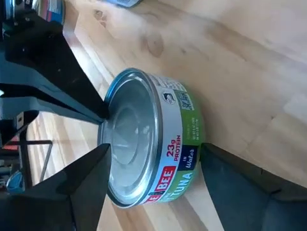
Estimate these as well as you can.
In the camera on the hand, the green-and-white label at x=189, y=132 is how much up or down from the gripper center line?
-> 1 cm up
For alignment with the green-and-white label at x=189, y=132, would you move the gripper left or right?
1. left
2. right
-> 2
